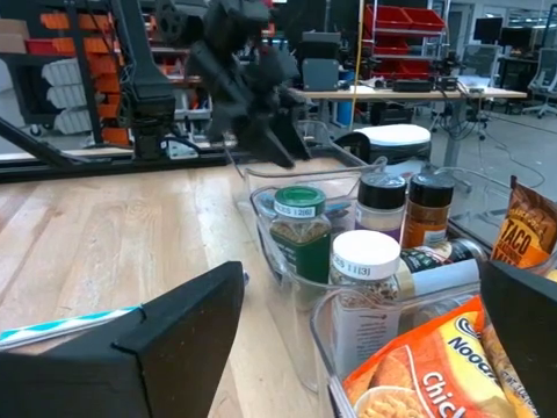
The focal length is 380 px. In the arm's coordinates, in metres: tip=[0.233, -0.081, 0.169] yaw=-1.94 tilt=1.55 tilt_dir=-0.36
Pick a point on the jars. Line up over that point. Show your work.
Jars: pixel (363, 261)
Spot straight below the gripper: below the picture
Offset right in the picture ≈ 0.013 m
Offset up in the picture ≈ 0.109 m
Picture right, in the arm's axes = (cos(yaw), sin(yaw)) = (cos(-1.94), sin(-1.94)) = (-0.361, -0.933)
Picture up, in the arm's axes = (-sin(yaw), cos(yaw)) = (0.933, -0.361)
Move = offset right × picture right + offset up × picture up = 0.013 × (-0.361, -0.933) + 0.109 × (0.933, -0.361) = (0.097, -0.051) m
Target = tip + move = (0.233, -0.081) + (0.097, -0.051) = (0.330, -0.132) m
Length of the move = √(0.097² + (-0.051)²) = 0.110 m
Lined up before moving (within 0.02 m)? 0.110 ≥ 0.02, so no
